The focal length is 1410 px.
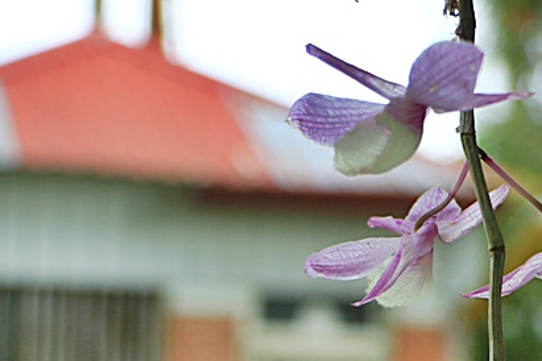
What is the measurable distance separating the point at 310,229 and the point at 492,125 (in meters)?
1.74

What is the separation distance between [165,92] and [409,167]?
4.84 ft

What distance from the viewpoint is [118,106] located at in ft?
24.3

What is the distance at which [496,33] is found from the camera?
7.83 meters

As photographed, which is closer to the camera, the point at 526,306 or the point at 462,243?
the point at 462,243

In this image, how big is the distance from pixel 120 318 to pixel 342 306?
107 cm

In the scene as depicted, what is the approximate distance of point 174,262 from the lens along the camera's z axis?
6730 mm

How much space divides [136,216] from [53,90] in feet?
3.45

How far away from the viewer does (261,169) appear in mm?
6999

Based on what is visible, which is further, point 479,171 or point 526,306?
point 526,306

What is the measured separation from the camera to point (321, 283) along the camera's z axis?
21.9 feet

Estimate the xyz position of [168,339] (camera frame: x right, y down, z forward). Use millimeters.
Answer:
(-486, 750, 6637)

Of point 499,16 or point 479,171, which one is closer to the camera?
point 479,171

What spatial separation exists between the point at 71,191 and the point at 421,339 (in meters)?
1.85

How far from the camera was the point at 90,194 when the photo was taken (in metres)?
6.74

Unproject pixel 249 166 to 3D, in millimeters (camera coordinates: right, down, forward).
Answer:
(-105, -68, 7023)

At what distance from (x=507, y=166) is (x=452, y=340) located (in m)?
0.92

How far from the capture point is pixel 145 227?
6.76 metres

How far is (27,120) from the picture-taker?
7.04m

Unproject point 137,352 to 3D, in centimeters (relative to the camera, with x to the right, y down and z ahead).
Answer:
(-63, 81, 664)

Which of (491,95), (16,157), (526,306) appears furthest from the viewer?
(526,306)

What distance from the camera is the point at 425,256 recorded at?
448mm

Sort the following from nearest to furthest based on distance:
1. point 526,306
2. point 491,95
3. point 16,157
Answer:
point 491,95 → point 16,157 → point 526,306
